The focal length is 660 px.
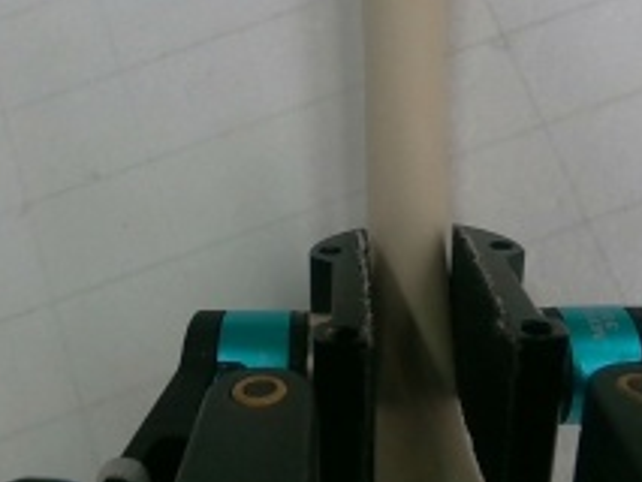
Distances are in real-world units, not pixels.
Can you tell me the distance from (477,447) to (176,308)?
6.0cm

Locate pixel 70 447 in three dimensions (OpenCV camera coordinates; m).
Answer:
(-0.043, 0.036, 0.113)

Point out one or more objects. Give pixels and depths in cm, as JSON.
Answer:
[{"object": "spatula", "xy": [405, 82], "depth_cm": 10.7}]

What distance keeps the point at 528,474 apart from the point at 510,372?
0.043 feet

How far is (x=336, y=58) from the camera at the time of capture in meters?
0.126

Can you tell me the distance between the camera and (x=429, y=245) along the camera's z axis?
0.308ft

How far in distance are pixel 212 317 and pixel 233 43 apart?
2.58 inches

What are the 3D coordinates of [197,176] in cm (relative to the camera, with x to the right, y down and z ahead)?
(-2.3, -1.2, 12.2)

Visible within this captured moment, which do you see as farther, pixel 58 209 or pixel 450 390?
pixel 58 209

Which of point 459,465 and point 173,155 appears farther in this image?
point 173,155

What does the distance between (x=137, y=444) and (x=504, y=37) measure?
0.098 meters

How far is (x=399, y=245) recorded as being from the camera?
95 millimetres

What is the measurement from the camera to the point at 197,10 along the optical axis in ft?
0.427

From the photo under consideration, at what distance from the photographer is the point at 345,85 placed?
0.407 feet

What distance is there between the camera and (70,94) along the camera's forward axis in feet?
0.420

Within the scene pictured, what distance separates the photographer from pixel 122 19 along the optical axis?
0.131 metres

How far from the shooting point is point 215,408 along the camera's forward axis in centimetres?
6.3
